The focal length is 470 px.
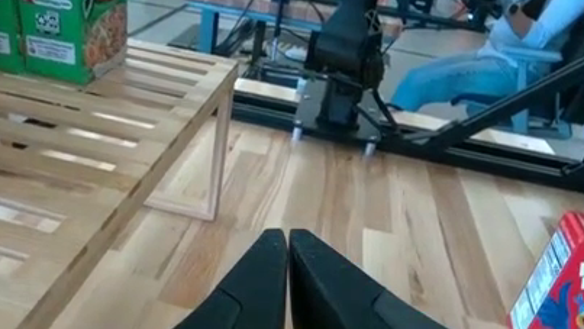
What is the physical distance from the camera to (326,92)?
703mm

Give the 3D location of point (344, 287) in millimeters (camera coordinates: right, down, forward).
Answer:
(8, 20, 76)

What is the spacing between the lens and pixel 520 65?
206.3cm

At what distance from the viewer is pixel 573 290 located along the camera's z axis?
0.37 m

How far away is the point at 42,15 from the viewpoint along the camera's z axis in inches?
11.35

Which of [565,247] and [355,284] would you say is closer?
[355,284]

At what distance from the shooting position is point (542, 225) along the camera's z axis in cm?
60.4

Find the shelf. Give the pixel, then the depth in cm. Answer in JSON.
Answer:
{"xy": [73, 181], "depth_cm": 21.8}

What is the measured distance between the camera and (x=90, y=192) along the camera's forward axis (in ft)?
0.70

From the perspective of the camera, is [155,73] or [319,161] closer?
[155,73]

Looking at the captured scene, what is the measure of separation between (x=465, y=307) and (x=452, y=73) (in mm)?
1899

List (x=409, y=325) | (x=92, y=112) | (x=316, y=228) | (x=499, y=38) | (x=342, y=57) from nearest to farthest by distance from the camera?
(x=409, y=325) → (x=92, y=112) → (x=316, y=228) → (x=342, y=57) → (x=499, y=38)

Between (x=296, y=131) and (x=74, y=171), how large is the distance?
488 millimetres

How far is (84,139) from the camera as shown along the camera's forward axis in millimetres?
253

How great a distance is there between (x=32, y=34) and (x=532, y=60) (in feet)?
6.96

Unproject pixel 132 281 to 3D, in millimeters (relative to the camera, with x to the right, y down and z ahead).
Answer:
(-138, 101, 392)

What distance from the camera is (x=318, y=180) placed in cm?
60.4

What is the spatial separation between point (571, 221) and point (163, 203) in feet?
1.21
